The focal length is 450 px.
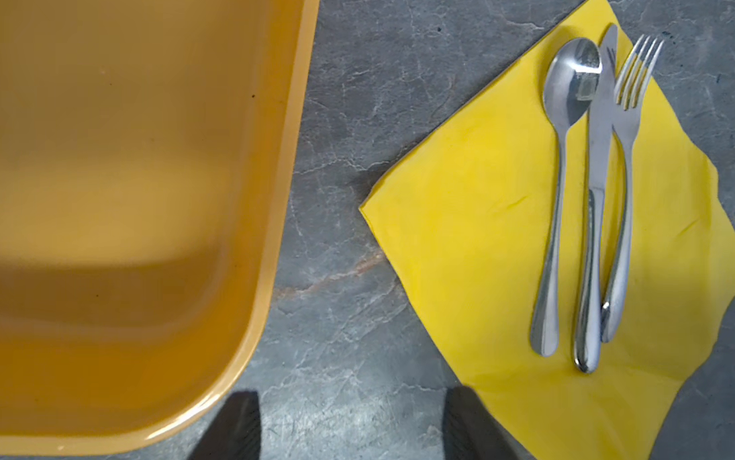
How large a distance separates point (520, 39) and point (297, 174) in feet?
0.480

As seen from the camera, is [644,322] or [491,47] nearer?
[491,47]

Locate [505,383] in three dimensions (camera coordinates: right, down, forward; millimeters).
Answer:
(74, 75, 264)

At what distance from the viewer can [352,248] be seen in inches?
9.20

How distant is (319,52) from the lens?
0.715ft

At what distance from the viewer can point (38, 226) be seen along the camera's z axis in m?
0.188

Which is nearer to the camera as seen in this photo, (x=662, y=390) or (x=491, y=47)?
(x=491, y=47)

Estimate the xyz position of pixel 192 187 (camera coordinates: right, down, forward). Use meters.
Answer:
(-0.082, -0.019, 0.206)

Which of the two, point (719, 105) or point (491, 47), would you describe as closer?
point (491, 47)

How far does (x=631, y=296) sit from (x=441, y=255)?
0.128 m

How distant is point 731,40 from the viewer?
296 millimetres

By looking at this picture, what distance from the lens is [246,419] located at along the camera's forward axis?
8.9cm

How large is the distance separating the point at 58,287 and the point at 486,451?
19.0cm

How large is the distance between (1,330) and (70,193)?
0.189ft

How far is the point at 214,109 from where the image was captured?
0.671 ft

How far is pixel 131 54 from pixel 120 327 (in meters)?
0.115

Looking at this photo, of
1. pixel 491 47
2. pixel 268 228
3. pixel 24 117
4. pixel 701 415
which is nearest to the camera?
pixel 268 228

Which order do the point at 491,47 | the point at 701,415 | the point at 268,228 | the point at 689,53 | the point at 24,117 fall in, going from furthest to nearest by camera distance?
the point at 701,415, the point at 689,53, the point at 491,47, the point at 24,117, the point at 268,228

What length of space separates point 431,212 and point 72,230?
0.168 meters

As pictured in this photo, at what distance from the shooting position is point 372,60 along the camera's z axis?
8.92 inches

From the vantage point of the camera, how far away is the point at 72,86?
18.5 centimetres

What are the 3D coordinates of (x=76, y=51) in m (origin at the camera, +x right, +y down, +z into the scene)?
(-0.128, -0.074, 0.184)

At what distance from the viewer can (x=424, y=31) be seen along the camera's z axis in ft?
0.766
